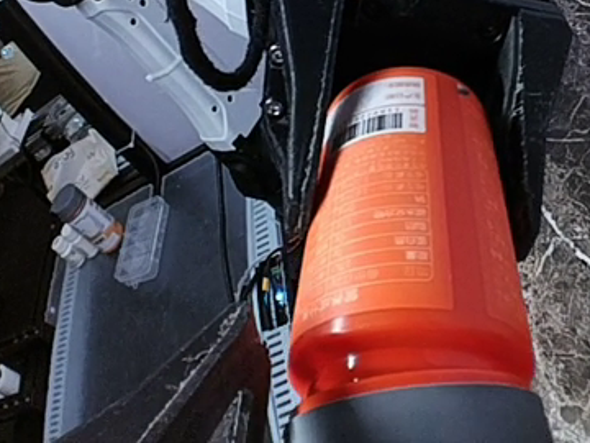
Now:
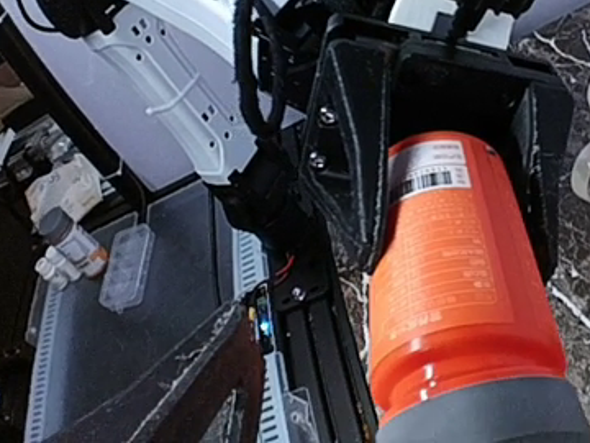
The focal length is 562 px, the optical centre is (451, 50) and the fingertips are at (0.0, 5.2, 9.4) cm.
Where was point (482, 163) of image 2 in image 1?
[447, 103]
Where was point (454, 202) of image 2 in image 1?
[400, 150]
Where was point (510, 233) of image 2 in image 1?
[469, 189]
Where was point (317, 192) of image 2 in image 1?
[271, 144]
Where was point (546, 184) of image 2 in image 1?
[530, 129]
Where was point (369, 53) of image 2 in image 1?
out of view
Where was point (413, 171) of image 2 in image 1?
[361, 114]
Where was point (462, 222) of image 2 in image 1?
[406, 174]
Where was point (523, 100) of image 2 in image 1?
[509, 32]
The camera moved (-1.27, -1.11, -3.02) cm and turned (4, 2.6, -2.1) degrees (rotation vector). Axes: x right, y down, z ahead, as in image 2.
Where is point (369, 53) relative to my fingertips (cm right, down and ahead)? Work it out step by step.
In image 1: out of view, so can't triangulate
Depth ≈ 19.7 cm
Right of the camera = (x - centre x) · depth / focal length = (369 - 451) · 19.7 / 562 = -2.9 cm
Down from the camera = (y - centre y) · depth / focal length = (53 - 50) · 19.7 / 562 = 0.1 cm
Offset = (right, down, depth) - fingertips = (-2.9, 0.1, 19.7) - (0.0, 5.2, 9.4) = (-2.9, -5.1, 10.3) cm
Would closing now pinch that exact spot? no
